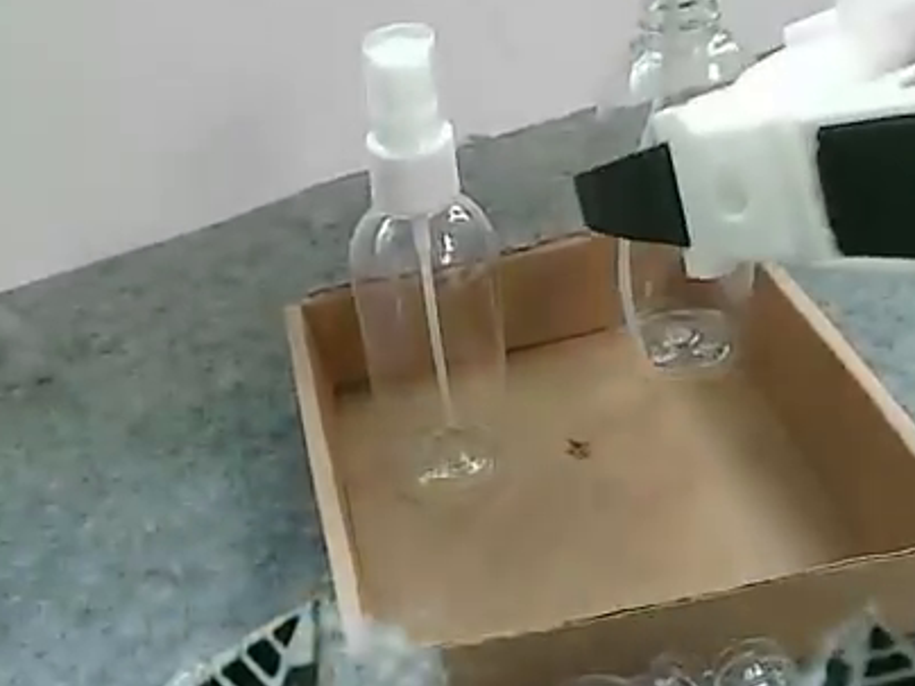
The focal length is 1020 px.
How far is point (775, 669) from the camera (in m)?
0.26
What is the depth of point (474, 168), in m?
0.47
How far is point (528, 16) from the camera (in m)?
0.46
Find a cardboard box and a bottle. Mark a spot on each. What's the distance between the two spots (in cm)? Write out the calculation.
Cardboard box: pixel (768, 499), depth ≈ 30.6 cm
Bottle: pixel (426, 245), depth ≈ 26.8 cm
Difference in the image plane ≈ 12.4 cm
Depth difference = 30.6 − 26.8 = 3.8 cm
Total distance = √(difference in the image plane² + depth difference²) = √(12.4² + 3.8²) = 13.0 cm
